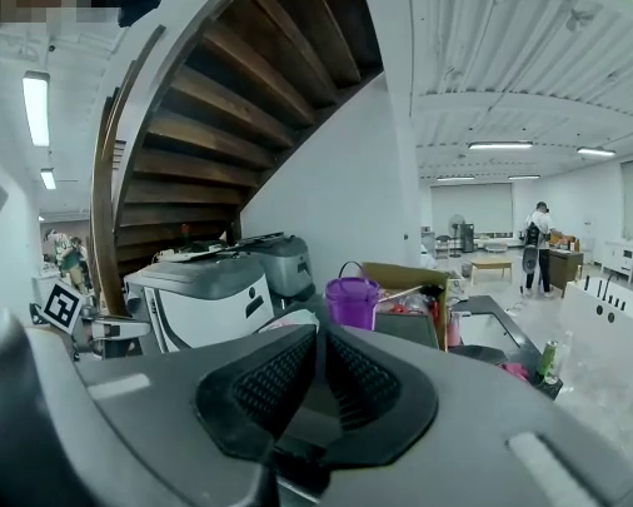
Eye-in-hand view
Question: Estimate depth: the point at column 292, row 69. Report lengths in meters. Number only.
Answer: 0.88

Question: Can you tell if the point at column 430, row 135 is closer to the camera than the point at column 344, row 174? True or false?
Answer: false

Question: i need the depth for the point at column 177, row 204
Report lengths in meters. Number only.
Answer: 1.43

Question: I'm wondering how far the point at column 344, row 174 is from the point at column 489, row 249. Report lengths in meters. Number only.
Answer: 5.68

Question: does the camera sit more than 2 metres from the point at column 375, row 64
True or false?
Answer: false

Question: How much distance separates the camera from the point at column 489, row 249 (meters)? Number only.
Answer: 4.39

